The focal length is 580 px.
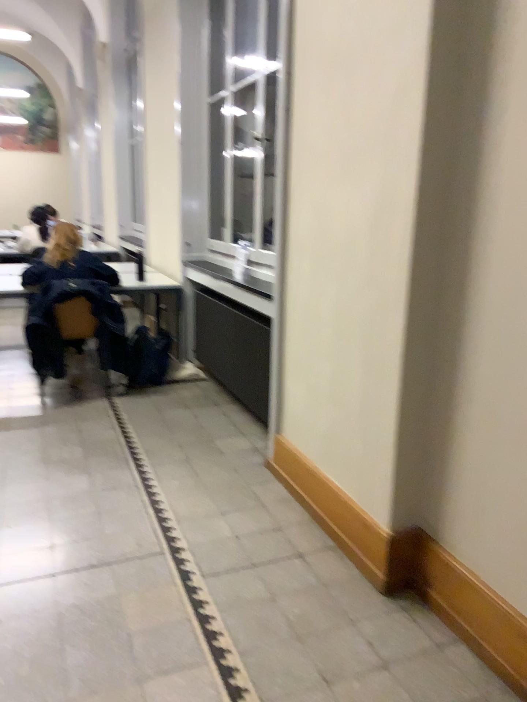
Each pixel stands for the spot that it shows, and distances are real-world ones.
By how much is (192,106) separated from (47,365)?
2.19 meters

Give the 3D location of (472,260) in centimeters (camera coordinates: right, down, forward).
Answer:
(62, -25, 173)

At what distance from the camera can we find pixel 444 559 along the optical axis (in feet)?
6.33

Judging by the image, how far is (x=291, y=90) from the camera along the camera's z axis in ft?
8.24

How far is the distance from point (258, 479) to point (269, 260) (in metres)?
1.18

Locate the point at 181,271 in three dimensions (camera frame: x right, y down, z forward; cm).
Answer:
(-63, -55, 448)

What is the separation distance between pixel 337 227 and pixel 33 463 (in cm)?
197

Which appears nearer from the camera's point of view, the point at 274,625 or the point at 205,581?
the point at 274,625

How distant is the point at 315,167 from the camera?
2361 millimetres

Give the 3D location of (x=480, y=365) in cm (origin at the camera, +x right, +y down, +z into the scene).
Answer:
(65, 6, 173)

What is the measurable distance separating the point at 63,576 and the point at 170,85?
370cm

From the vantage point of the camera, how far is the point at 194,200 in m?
4.37

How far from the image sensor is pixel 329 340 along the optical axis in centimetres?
233

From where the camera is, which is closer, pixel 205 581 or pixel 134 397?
pixel 205 581

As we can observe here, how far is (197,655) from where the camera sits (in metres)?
1.75

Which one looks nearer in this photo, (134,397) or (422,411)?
(422,411)

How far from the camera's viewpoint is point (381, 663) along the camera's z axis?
68.7 inches

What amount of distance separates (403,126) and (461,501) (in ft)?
3.93

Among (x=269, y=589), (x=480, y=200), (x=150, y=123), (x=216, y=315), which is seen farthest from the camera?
(x=150, y=123)

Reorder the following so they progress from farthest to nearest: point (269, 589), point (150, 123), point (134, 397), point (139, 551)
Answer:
point (150, 123)
point (134, 397)
point (139, 551)
point (269, 589)

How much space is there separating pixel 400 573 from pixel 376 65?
5.73 feet

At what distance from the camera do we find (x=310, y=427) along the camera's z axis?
2.55m

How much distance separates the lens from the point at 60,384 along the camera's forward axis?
3939 millimetres
